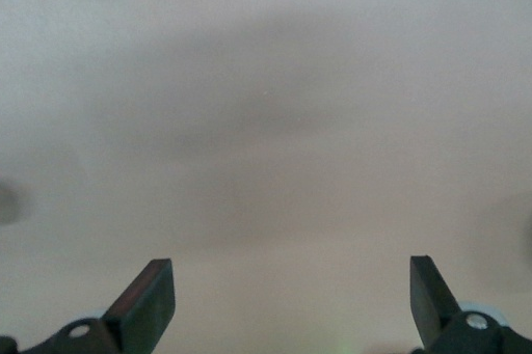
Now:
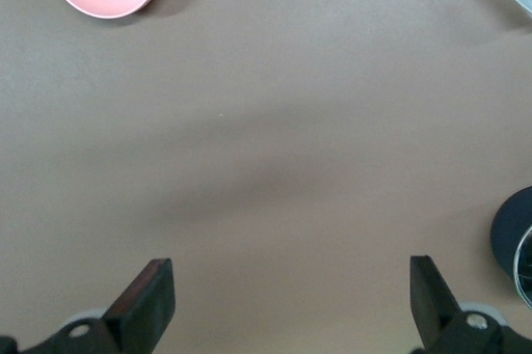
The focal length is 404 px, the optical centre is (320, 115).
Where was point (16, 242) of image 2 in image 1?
[60, 215]
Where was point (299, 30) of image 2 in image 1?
out of view
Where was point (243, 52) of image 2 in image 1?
[290, 23]
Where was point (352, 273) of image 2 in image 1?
[399, 252]
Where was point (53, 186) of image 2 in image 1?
[92, 163]
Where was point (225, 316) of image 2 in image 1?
[270, 287]
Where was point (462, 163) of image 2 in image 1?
[525, 146]
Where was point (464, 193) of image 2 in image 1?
[524, 177]
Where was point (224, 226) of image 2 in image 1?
[269, 205]
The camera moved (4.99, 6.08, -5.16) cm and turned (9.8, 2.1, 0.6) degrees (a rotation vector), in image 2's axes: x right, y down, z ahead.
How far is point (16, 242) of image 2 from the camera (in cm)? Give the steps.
Match in image 1: (60, 215)
Lens distortion: small
With the camera's turn undone = (60, 215) rotated by (-9.8, -2.1, -0.6) degrees = (23, 299)
Parallax in y = 299 - 242 = 57 px
Pixels from centre = 299 - 115 = 184 px
Depth = (focal length · move down - pixels from centre · move ahead) / parallax = (404 · 6.08 - 184 · (-5.16)) / 57 = (2456.32 - (-949.44)) / 57 = 3405.76 / 57 = 59.8 cm
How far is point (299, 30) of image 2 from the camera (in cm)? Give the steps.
Match in image 1: out of view, so can't triangulate
Depth ≈ 55.0 cm
